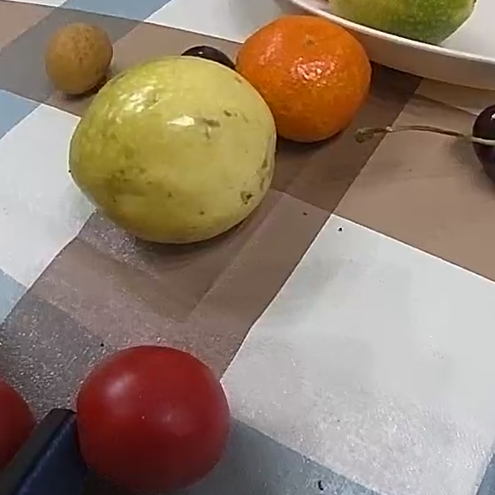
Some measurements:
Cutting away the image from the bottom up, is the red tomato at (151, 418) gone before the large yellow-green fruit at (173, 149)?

yes

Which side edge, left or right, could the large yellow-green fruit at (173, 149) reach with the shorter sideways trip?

left

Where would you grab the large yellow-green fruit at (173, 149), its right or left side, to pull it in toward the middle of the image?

right

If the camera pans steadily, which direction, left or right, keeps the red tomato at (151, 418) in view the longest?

left

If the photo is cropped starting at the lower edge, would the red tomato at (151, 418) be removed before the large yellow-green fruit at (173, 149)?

yes

